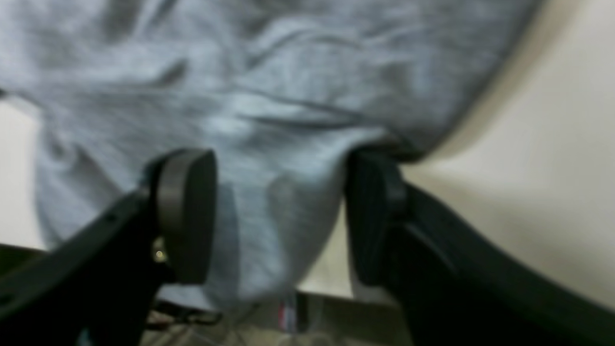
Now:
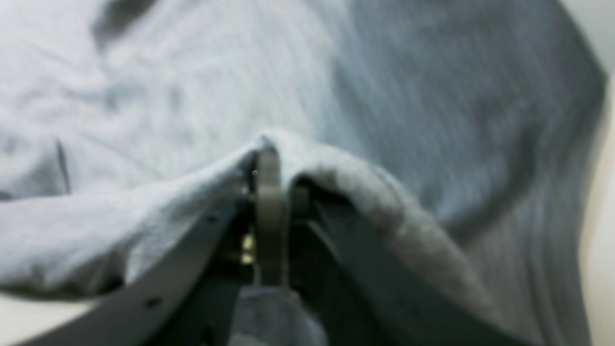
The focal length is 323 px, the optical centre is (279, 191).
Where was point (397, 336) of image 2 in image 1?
on the gripper
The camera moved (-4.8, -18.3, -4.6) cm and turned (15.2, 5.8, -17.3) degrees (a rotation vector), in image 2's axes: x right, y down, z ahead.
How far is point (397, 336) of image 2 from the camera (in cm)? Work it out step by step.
In image 1: it moves with the camera, so can't triangulate
Depth ~ 5.1 cm
